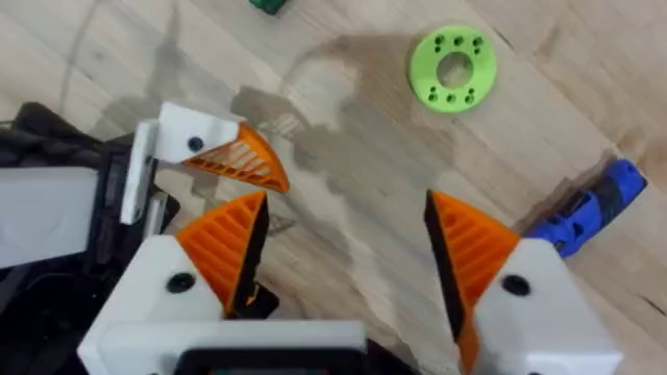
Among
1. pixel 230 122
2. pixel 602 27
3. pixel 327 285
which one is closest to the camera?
pixel 230 122

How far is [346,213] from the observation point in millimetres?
465

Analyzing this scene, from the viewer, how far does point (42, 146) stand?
26.9 centimetres

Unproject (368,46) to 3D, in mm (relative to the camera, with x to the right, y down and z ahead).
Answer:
(32, -144, 406)

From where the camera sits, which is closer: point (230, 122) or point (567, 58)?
point (230, 122)

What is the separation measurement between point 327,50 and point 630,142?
0.35 m

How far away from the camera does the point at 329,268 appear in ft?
1.60

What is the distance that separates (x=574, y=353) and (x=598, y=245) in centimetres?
46.8

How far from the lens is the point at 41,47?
41.4 centimetres

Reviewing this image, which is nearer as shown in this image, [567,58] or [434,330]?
[567,58]

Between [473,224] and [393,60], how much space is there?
0.31m

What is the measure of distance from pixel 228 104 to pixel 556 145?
37.3 centimetres

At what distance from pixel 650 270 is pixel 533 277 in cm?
50.8

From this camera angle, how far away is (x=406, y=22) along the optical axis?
0.40 m

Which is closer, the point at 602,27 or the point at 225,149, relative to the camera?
the point at 225,149

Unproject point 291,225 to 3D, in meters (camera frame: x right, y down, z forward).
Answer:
(-0.058, 0.054, 0.471)

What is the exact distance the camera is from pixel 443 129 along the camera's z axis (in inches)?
16.96

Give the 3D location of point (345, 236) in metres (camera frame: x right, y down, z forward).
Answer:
(0.009, 0.069, 0.474)

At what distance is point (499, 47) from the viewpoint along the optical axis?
404 millimetres

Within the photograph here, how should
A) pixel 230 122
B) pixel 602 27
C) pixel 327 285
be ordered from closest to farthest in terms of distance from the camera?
pixel 230 122
pixel 602 27
pixel 327 285

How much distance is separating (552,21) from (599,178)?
0.19 meters

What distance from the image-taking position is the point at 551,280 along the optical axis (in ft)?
0.35

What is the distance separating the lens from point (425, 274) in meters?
0.49
